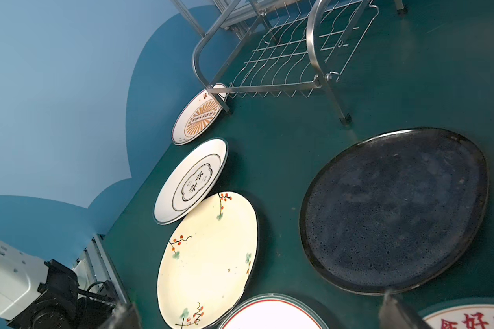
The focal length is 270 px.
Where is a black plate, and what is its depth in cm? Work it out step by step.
Location: (394, 206)
Opposite edges: (384, 134), (406, 289)
Size in pixels = sqrt((406 - 384)**2 + (289 - 134)**2) = 157 px
True size ~ 17.0 cm
Distance = focal length * true size / size in pixels = 270 * 17.0 / 157 = 29.2 cm
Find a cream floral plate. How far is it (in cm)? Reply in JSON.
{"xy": [210, 250], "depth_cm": 41.4}
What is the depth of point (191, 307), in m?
0.37
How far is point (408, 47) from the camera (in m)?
0.41
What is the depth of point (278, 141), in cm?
47.4
